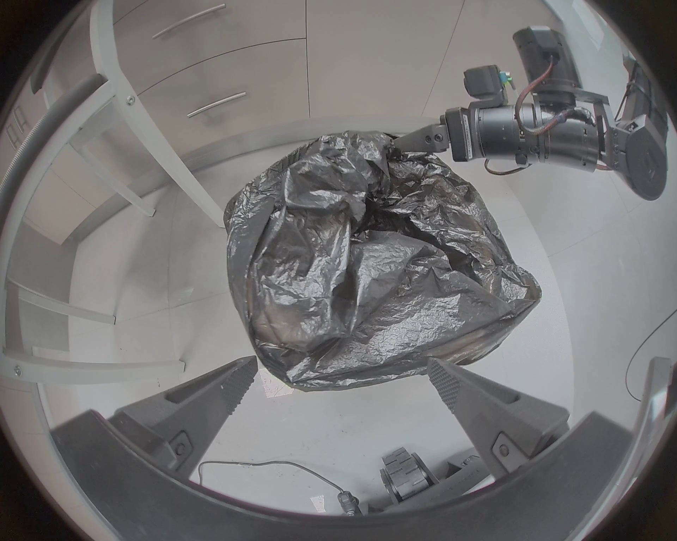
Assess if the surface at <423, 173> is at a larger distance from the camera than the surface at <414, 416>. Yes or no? no
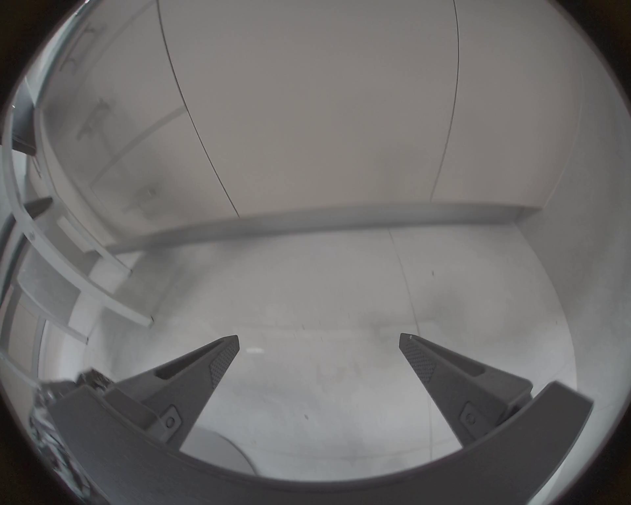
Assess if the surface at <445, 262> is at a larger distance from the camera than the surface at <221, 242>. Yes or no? no
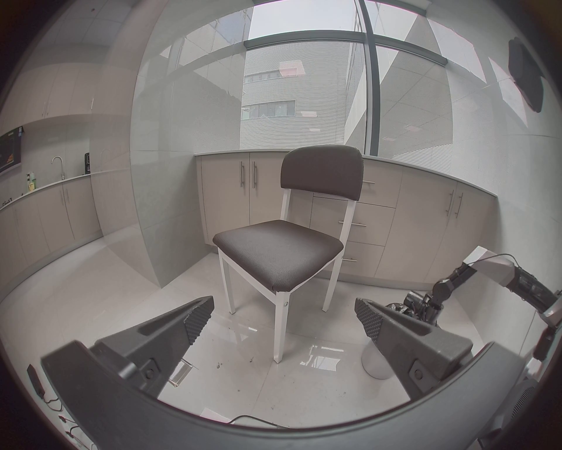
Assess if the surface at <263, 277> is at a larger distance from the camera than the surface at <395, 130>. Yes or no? no
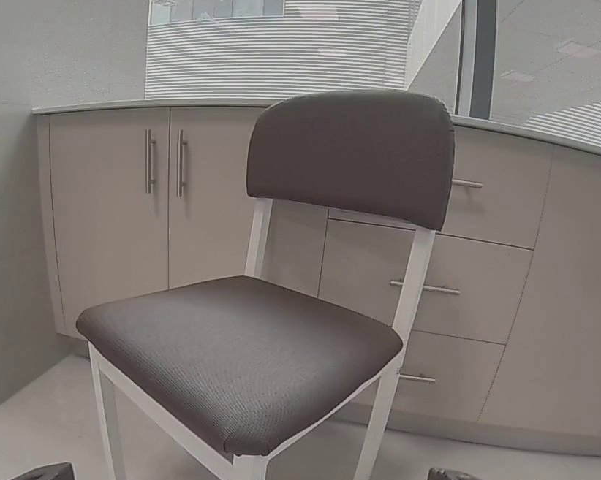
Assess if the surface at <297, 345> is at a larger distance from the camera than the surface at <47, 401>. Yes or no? no
